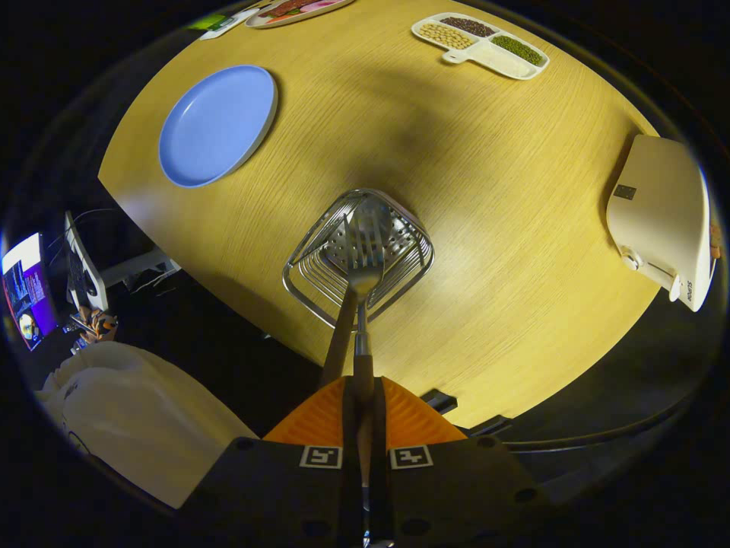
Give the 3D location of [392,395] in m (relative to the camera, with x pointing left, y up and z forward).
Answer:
(-0.014, -0.070, 0.111)

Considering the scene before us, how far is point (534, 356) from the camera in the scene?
27.3 cm

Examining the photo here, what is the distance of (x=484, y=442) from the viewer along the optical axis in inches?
2.31

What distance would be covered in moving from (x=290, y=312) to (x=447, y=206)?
0.760 feet

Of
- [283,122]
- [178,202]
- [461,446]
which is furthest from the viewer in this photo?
[178,202]

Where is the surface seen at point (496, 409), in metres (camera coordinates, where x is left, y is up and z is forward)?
(-0.227, -0.265, 0.323)

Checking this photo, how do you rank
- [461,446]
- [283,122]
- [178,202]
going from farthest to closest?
[178,202] → [283,122] → [461,446]

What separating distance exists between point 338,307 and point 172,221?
29.5cm

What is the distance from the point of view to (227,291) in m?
0.310

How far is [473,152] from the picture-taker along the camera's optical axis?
0.202 meters

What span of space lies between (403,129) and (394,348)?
0.941 feet

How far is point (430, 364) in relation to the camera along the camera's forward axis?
0.299m

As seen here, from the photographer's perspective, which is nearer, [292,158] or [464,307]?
[292,158]

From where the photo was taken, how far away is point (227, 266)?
0.961ft

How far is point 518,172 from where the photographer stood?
0.198 metres

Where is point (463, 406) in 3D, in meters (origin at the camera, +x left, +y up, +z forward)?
(-0.159, -0.242, 0.325)

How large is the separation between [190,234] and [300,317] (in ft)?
0.696

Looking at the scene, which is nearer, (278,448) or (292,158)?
(278,448)

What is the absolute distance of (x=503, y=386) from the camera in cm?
30.0

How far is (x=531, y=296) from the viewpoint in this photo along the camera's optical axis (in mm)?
244

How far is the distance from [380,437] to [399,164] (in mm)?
243

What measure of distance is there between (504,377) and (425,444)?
306 millimetres
